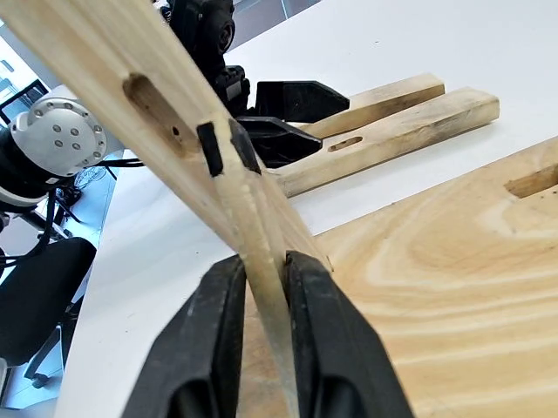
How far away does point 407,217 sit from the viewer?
0.515 ft

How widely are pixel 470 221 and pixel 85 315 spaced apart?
0.32m

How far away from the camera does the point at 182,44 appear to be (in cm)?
16.6

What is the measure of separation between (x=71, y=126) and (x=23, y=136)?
0.04 meters

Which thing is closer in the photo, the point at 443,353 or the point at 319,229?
the point at 443,353

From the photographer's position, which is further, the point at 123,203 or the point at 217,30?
the point at 123,203

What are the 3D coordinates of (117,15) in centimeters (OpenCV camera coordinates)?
(-4.1, -5.7, 6.9)

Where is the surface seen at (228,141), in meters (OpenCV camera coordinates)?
(-0.014, -0.029, 0.083)

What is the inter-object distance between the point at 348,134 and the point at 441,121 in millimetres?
67

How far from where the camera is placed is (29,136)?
0.704 feet

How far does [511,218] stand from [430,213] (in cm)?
3.6

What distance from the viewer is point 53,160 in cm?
22.8

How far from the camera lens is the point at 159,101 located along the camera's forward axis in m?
0.08

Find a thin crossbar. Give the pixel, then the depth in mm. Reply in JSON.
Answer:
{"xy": [254, 223], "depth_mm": 84}

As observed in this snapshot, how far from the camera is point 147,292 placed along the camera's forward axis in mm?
233

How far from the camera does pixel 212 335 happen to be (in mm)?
61

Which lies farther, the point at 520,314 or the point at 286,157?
the point at 286,157

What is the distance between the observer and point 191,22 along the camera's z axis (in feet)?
0.52
